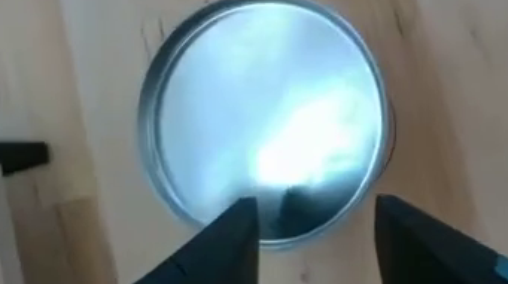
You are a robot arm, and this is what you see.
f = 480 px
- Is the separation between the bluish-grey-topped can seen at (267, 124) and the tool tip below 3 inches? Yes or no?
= yes
